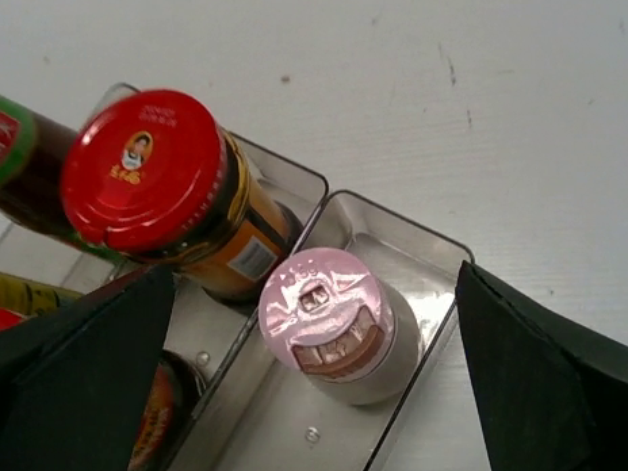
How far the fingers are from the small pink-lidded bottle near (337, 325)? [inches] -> That's about 1.7 inches.
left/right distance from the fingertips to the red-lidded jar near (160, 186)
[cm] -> For the red-lidded jar near (160, 186): 5.7 centimeters left.
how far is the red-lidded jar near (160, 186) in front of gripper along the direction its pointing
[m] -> 0.046 meters in the pointing direction.
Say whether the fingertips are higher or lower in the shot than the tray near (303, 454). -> In the shot, the fingertips appear higher than the tray near (303, 454).
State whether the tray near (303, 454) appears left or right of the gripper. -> It's left for the tray near (303, 454).
